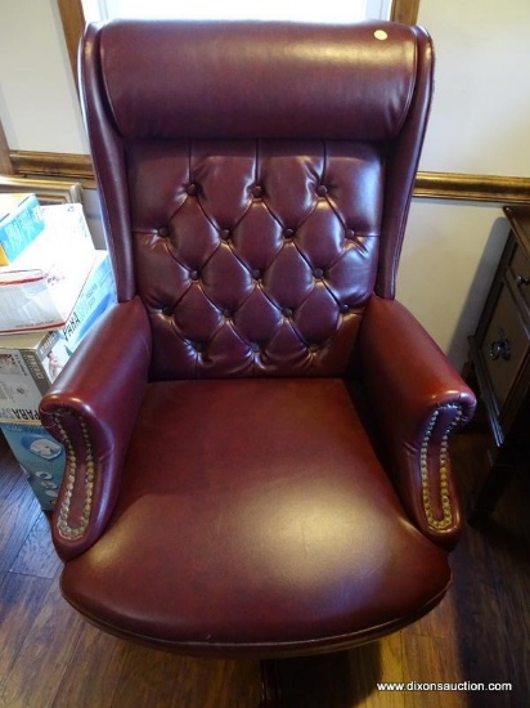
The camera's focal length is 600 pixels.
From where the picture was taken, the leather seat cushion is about 84.9 centimeters away.
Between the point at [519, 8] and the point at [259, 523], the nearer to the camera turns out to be the point at [259, 523].
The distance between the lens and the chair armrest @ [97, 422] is 84.1 centimeters.
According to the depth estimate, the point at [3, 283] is 97.9 centimeters from the camera.
